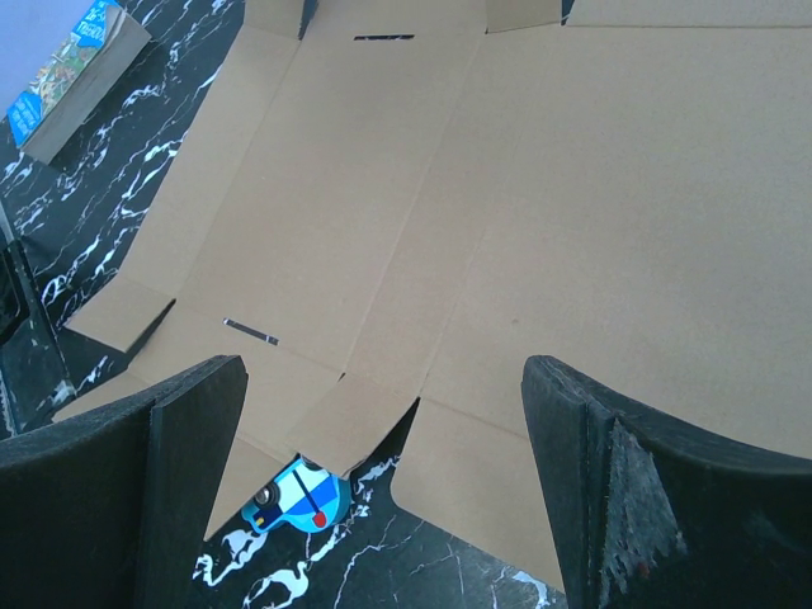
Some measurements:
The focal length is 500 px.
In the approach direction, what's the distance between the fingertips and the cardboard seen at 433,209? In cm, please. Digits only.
17.5
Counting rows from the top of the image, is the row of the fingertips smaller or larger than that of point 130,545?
Smaller.
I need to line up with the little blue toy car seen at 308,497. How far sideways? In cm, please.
left 4.7
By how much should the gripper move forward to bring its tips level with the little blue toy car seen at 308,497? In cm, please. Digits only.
1.6
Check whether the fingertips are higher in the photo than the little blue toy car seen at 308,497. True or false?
True.
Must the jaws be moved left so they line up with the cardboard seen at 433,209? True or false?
False.
